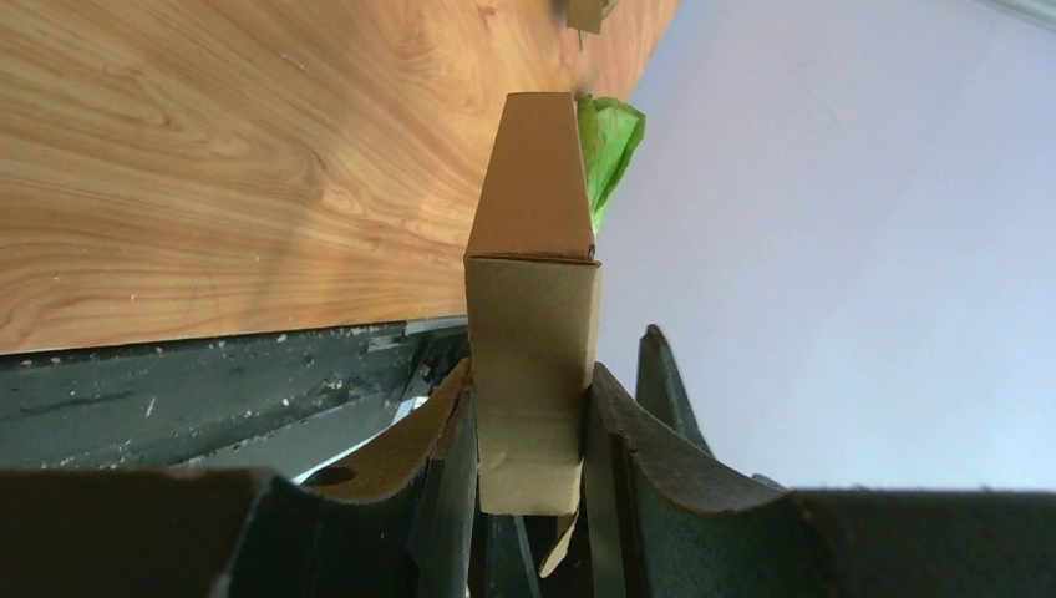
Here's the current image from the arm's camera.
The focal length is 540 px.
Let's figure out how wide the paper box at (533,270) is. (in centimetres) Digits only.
2.6
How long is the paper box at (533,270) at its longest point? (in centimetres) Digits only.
12.6
